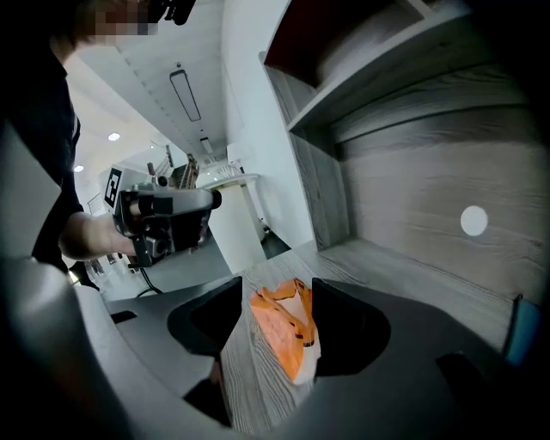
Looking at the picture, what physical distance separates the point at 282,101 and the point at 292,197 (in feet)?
1.64

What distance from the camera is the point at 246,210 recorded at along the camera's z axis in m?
0.84

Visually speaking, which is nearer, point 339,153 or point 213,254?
point 339,153

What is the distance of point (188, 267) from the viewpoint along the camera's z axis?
1905 mm

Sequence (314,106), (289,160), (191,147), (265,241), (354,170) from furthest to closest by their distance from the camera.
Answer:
(191,147), (265,241), (289,160), (354,170), (314,106)

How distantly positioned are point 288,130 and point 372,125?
183 mm

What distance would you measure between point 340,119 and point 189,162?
4.04 m

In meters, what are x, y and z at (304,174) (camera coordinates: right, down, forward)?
(0.070, -0.109, 0.300)

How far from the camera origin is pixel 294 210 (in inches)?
29.84

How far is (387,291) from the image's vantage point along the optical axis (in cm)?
16.8

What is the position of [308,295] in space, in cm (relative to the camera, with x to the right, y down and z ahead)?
(4.6, 10.8, 16.5)

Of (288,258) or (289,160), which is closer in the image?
(288,258)

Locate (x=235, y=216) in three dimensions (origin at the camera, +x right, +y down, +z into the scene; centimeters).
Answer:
(-24.3, -1.2, 77.1)

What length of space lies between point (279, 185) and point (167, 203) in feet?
2.47

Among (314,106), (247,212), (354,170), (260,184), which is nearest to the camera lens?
(314,106)

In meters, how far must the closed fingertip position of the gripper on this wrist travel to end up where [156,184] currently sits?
0.22

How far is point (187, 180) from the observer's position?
268.1cm

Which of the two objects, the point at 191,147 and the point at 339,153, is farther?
the point at 191,147

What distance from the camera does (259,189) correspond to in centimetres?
143.1

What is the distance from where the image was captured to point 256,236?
913mm

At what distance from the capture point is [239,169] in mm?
1204

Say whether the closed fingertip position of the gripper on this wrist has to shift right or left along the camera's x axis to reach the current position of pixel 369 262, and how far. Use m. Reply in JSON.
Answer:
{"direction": "right", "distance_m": 0.220}

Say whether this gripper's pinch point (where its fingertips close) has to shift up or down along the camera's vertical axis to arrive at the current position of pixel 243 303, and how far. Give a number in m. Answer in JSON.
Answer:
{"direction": "down", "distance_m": 0.132}

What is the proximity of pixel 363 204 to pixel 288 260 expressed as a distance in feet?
0.83

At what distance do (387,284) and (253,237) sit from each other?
78.2cm

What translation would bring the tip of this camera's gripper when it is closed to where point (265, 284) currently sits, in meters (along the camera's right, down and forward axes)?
(-0.017, 0.106, 0.187)

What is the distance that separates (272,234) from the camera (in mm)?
1852
